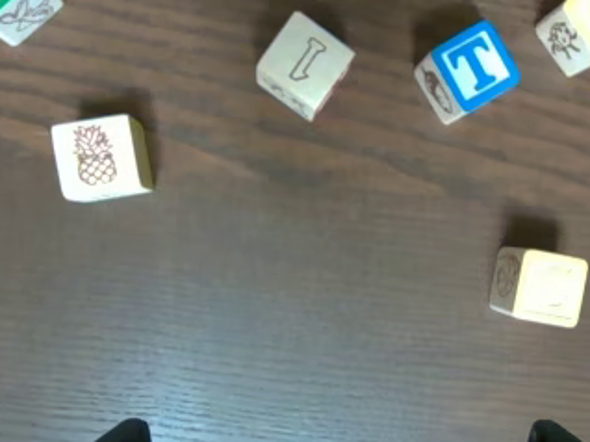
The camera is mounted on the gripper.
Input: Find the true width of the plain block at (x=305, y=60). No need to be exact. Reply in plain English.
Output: About 31mm across.
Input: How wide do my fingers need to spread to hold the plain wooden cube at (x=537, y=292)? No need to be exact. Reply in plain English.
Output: roughly 38mm
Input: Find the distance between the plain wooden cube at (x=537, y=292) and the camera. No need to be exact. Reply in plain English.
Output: Roughly 258mm.
